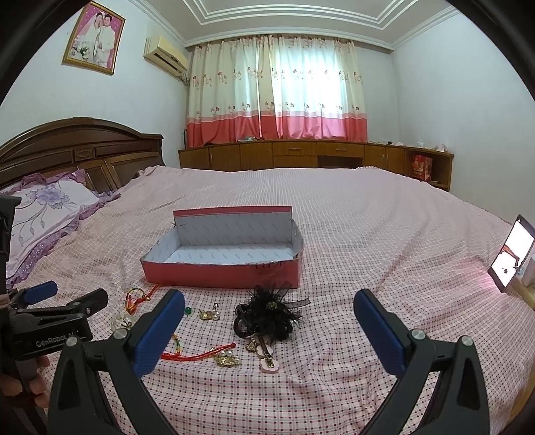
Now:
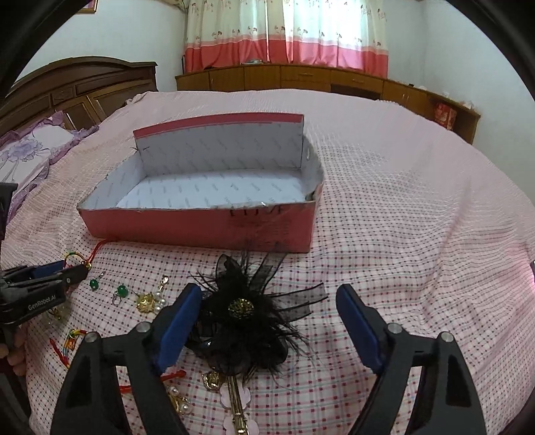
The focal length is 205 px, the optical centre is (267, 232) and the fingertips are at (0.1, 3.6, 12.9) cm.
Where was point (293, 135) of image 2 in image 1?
[285, 220]
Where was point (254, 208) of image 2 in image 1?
[268, 264]
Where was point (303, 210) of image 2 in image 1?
[294, 264]
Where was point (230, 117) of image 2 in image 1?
[244, 208]
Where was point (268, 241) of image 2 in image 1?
[275, 281]
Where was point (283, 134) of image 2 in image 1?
[279, 220]
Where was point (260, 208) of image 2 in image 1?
[270, 263]
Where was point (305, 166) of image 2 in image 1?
[294, 240]
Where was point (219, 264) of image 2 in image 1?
[254, 291]
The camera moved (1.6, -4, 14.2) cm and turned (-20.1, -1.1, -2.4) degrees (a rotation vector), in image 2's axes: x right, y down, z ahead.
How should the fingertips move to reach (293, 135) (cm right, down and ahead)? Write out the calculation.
Same point in image 1: (285, 220)
Lens distortion: small
Without the rotation = (285, 220) rotated by (20.1, 1.1, 2.4) degrees = (293, 144)
Shift in y = 144 - 135 = 9 px, too small to triangulate
Estimated depth ~ 24.9 cm
Right of the camera ~ 3.4 cm
Down from the camera ~ -12.8 cm
From the fingertips = (right, down, depth) - fingertips = (3.4, -12.8, 24.9) - (0.1, 3.6, 12.9) = (3.3, -16.4, 12.0) cm
Between the fingers? no
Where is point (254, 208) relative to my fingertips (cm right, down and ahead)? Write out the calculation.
Same point in image 1: (268, 264)
Lens distortion: small
Without the rotation = (268, 264) rotated by (20.1, 1.1, 2.4) degrees = (272, 191)
Shift in x = 272 - 254 = 18 px
Pixels from centre = 272 - 267 = 5 px
Depth = (focal length * move right - pixels from centre * move ahead) / shift = (205 * 1.6 - 5 * 14.2) / 18 = (328 - 71) / 18 = 257 / 18 = 14.3 cm
Right of the camera = (x - centre x) * depth / focal length = (254 - 267) * 14.3 / 205 = -0.9 cm
Down from the camera = (y - centre y) * depth / focal length = (208 - 232) * 14.3 / 205 = -1.7 cm
From the fingertips = (right, down, depth) - fingertips = (-0.9, -1.7, 14.3) - (0.1, 3.6, 12.9) = (-1.0, -5.3, 1.4) cm
Between the fingers? no
